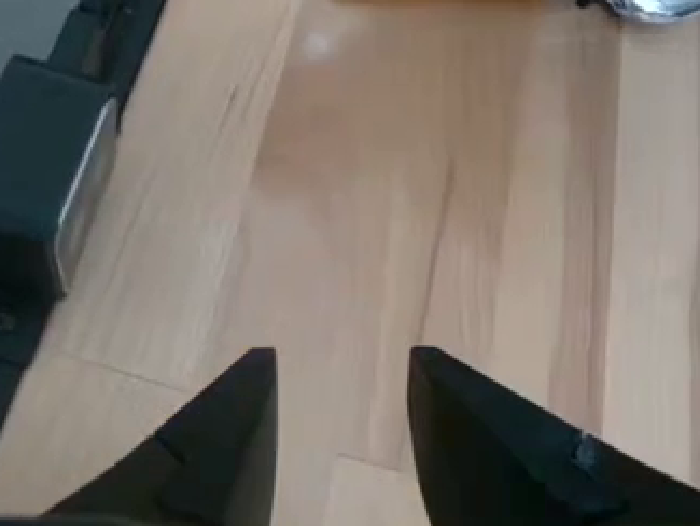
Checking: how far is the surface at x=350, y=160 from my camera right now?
Approximately 23.8 centimetres

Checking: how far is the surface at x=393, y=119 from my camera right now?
Approximately 25.0 centimetres

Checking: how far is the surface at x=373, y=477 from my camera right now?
Approximately 20.8 centimetres

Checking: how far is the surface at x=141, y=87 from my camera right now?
Approximately 21.7 centimetres

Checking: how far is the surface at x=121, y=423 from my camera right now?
Approximately 18.5 centimetres

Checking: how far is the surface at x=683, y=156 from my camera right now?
Approximately 30.1 centimetres

